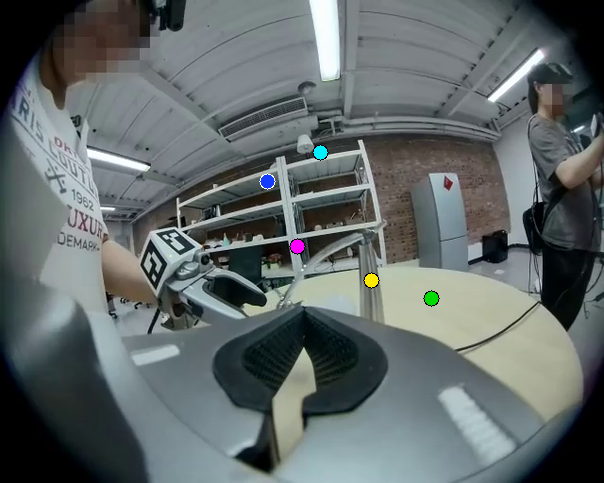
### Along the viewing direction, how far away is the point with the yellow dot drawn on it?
It's roughly 0.17 metres from the lens.

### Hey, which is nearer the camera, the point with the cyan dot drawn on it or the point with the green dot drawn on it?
the point with the green dot drawn on it

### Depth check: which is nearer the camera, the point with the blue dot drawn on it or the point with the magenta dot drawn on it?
Should be the point with the magenta dot drawn on it.

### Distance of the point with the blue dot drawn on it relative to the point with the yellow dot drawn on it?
That's roughly 1.96 metres.

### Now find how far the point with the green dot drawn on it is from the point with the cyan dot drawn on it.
It comes to 2.35 metres.

